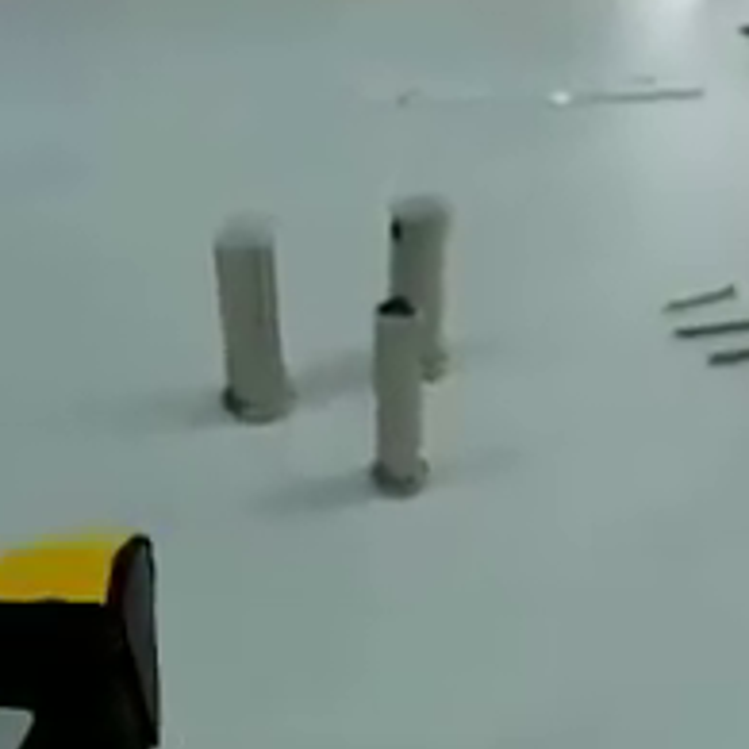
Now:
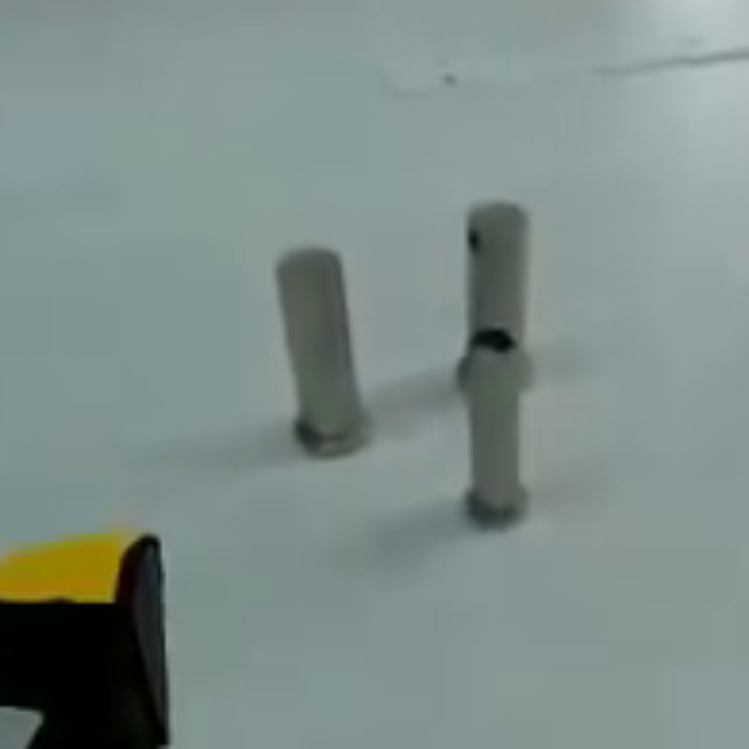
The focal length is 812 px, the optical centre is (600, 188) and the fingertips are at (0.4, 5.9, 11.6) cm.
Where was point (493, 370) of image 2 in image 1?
[395, 339]
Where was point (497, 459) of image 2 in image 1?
[400, 432]
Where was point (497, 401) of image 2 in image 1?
[400, 375]
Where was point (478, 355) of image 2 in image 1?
[382, 324]
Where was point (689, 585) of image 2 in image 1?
[576, 560]
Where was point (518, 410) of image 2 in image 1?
[421, 388]
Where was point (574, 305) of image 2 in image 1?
[495, 307]
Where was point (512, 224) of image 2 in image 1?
[434, 217]
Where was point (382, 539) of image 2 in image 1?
[294, 501]
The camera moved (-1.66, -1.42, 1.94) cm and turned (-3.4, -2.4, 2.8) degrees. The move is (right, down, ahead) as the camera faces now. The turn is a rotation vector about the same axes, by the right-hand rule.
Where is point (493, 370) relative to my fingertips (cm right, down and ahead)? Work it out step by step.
Same point in image 1: (395, 339)
Lens distortion: small
Without the rotation = (395, 339) rotated by (3.4, 2.4, -2.8) degrees = (439, 297)
Disparity in y = 297 - 370 = -73 px
Pixels from centre = 297 - 188 = 109 px
Depth = (focal length * move down - pixels from centre * move ahead) / disparity = (812 * (-1.42) - 109 * 1.94) / (-73) = (-1153.04 - 211.46) / (-73) = -1364.5 / (-73) = 18.7 cm
Right of the camera = (x - centre x) * depth / focal length = (493 - 600) * 18.7 / 812 = -2.5 cm
Down from the camera = (y - centre y) * depth / focal length = (370 - 188) * 18.7 / 812 = 4.2 cm
Offset = (right, down, depth) - fingertips = (-2.5, 4.2, 18.7) - (0.4, 5.9, 11.6) = (-2.9, -1.7, 7.1) cm
Would the fingertips close on that exact spot? no
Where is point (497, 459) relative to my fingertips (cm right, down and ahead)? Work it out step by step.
Same point in image 1: (400, 432)
Lens distortion: large, but it has little effect on this depth
Without the rotation = (400, 432) rotated by (3.4, 2.4, -2.8) degrees = (449, 387)
Disparity in y = 387 - 459 = -72 px
Pixels from centre = 387 - 188 = 199 px
Depth = (focal length * move down - pixels from centre * move ahead) / disparity = (812 * (-1.42) - 199 * 1.94) / (-72) = (-1153.04 - 386.06) / (-72) = -1539.1 / (-72) = 21.4 cm
Right of the camera ~ -2.9 cm
Down from the camera ~ 7.5 cm
Offset = (right, down, depth) - fingertips = (-2.9, 7.5, 21.4) - (0.4, 5.9, 11.6) = (-3.3, 1.6, 9.8) cm
Would the fingertips close on that exact spot? no
